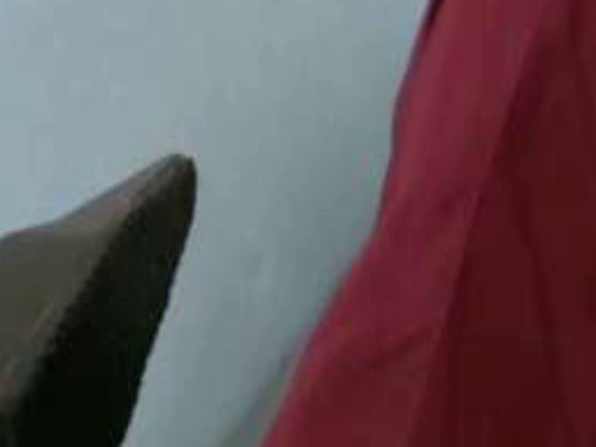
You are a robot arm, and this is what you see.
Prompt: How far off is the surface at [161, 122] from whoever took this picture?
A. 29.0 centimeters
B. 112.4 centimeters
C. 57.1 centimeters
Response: C

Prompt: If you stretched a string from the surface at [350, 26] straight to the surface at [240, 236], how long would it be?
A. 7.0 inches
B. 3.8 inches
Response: A

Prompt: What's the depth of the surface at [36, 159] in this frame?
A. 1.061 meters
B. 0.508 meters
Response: B

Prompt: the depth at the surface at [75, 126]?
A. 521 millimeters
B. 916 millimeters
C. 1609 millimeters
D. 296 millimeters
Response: A

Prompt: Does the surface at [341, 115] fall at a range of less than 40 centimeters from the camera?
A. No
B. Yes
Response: A

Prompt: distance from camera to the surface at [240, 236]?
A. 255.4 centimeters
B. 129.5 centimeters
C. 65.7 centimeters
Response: C

